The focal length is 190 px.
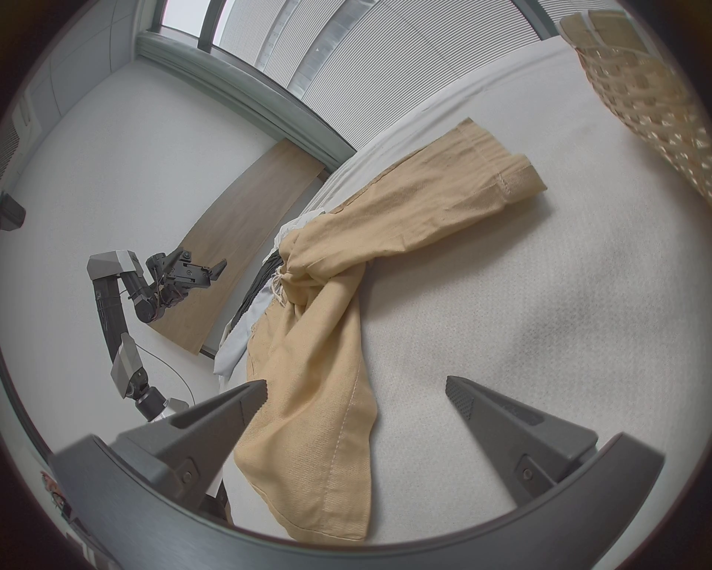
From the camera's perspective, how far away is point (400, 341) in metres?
0.110

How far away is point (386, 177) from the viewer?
299 millimetres

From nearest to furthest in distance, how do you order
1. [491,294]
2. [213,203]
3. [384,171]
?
[491,294] → [384,171] → [213,203]

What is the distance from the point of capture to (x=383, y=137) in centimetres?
71.4

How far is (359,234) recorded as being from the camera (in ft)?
0.565

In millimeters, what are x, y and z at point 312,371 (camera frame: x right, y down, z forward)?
(-27, 54, 114)

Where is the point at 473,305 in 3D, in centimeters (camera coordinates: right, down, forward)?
(5.8, 0.9, 8.5)

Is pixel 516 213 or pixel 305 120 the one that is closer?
pixel 516 213

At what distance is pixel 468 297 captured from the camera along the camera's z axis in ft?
0.291

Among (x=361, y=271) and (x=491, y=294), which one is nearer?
(x=491, y=294)

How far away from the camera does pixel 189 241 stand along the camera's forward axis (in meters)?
0.815

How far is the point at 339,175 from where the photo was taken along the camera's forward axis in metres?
0.863

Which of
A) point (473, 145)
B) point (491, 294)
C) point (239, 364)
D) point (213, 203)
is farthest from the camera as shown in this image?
point (213, 203)

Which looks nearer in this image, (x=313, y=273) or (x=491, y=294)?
(x=491, y=294)

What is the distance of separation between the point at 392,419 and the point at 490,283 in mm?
84

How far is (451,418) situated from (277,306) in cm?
36.1

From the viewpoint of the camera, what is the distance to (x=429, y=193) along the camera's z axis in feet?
0.534

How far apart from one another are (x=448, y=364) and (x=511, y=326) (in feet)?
0.108

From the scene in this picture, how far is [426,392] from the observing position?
8.1 centimetres

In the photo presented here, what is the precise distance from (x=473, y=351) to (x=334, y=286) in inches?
4.34

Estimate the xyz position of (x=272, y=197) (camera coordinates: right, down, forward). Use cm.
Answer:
(-52.6, -56.0, 109.2)

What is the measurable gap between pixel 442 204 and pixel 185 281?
0.451 meters

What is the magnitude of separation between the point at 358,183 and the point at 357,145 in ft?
3.410
